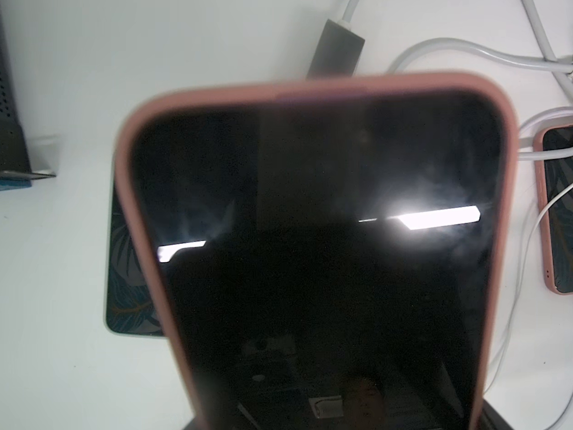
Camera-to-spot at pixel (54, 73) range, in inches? Roughly 11.7 inches.
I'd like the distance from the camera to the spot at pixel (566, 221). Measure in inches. Around 9.6 inches.
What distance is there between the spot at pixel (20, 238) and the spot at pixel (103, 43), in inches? Straight line: 6.5 inches.
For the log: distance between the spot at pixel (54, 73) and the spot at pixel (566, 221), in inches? roughly 18.2 inches
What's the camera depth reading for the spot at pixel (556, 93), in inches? 10.0 inches from the camera.
